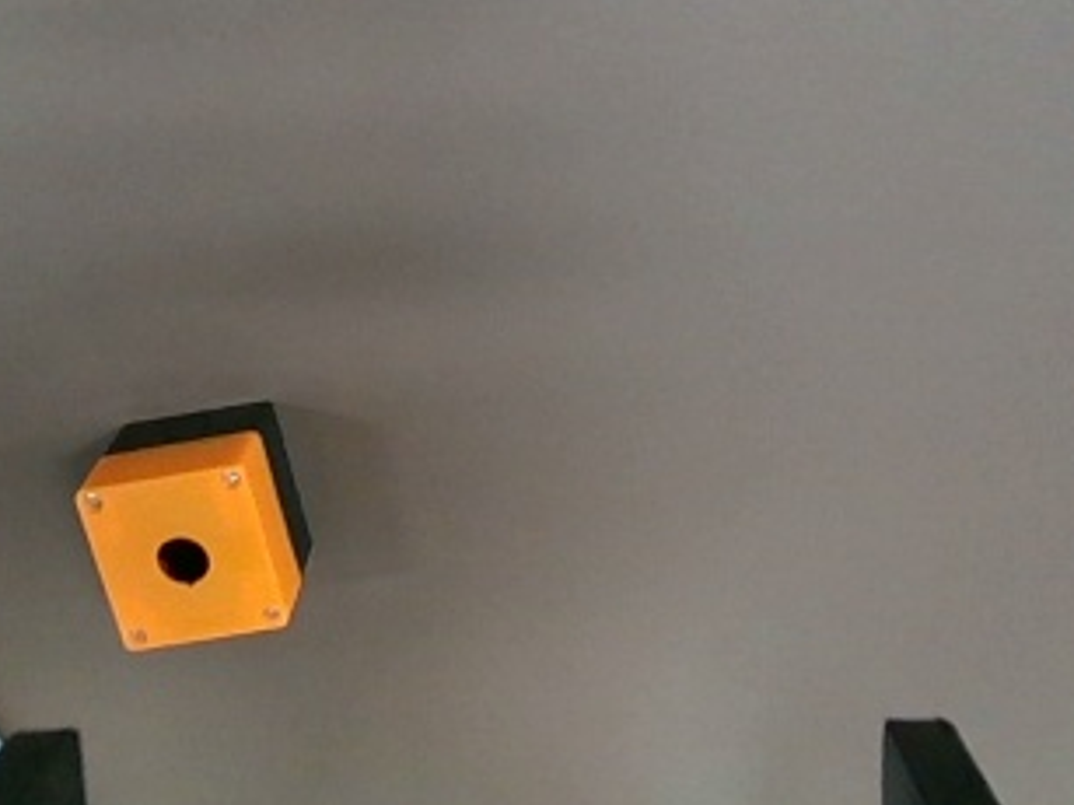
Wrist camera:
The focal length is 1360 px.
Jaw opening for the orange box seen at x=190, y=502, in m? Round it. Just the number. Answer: 0.09
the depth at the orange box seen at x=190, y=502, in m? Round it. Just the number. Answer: 0.55
